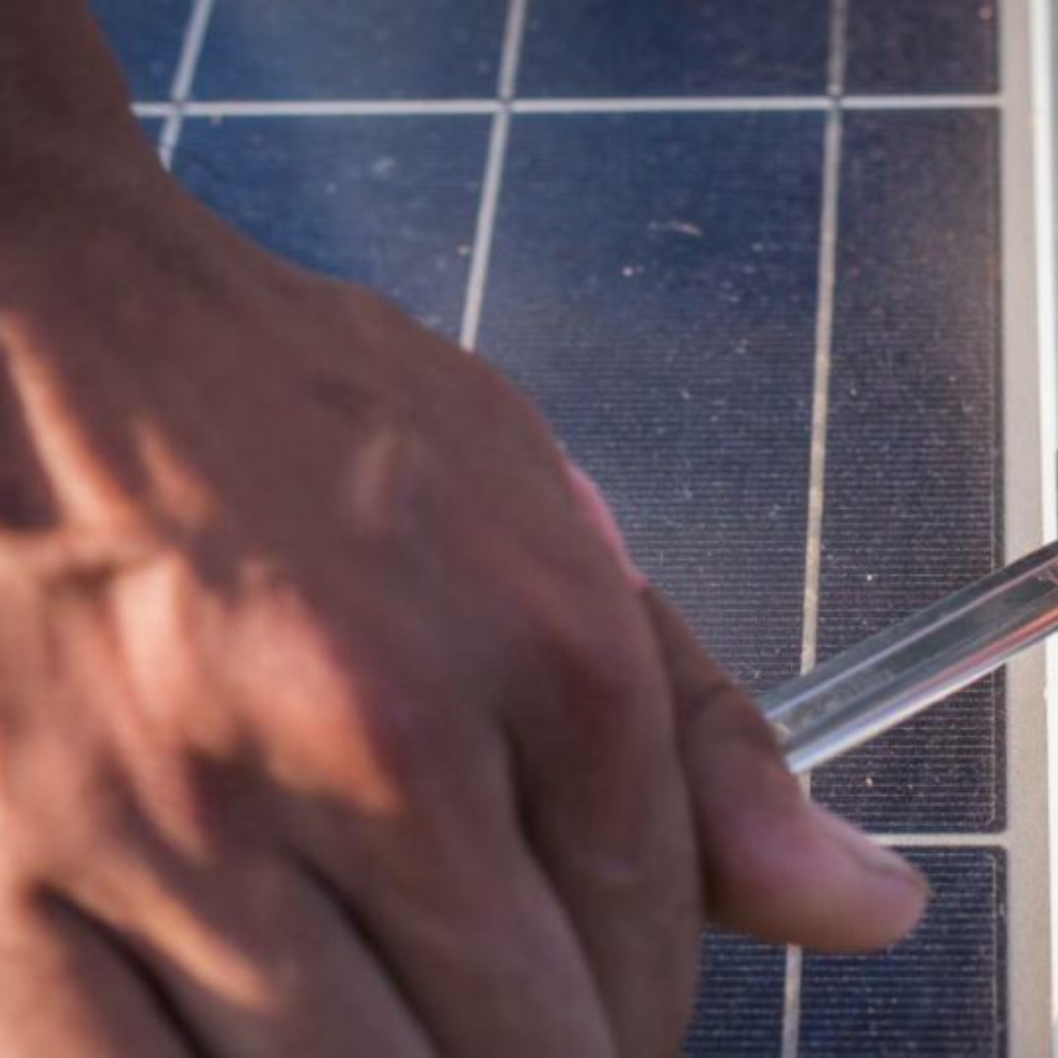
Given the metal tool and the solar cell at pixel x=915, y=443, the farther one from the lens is the solar cell.
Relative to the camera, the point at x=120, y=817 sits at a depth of 29.4cm.
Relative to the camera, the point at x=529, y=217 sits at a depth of 50.0cm.
